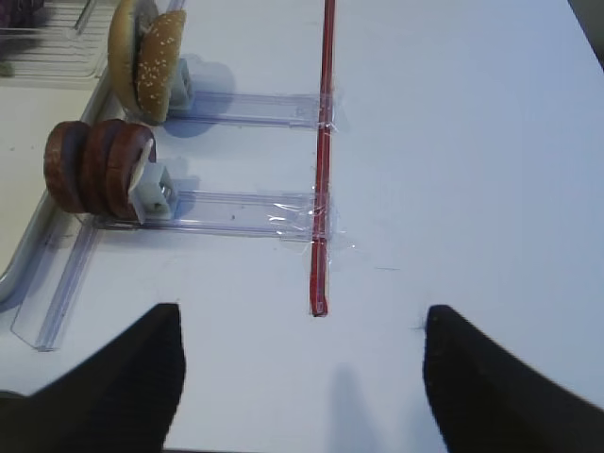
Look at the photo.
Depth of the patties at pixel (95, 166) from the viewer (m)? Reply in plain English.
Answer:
From the viewpoint of this photo, the patties at pixel (95, 166) is 0.281m away.
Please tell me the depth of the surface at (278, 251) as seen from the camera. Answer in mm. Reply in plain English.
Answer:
Relative to the camera, the surface at (278, 251) sits at a depth of 318mm.
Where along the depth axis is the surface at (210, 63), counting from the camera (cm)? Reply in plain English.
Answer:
The surface at (210, 63) has a depth from the camera of 43.9cm.
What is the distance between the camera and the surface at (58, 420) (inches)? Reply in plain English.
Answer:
The surface at (58, 420) is at a depth of 2.7in.
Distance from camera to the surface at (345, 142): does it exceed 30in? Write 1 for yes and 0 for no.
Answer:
0
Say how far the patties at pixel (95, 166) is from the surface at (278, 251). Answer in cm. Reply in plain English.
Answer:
The distance of the patties at pixel (95, 166) from the surface at (278, 251) is about 12.7cm.
